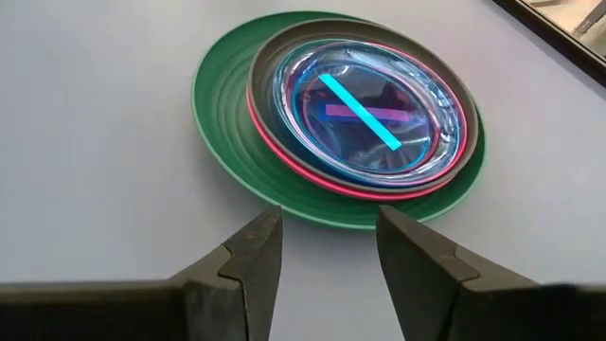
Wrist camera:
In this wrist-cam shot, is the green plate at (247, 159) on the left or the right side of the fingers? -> Left.
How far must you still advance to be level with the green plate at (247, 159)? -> About 12.9 centimetres.
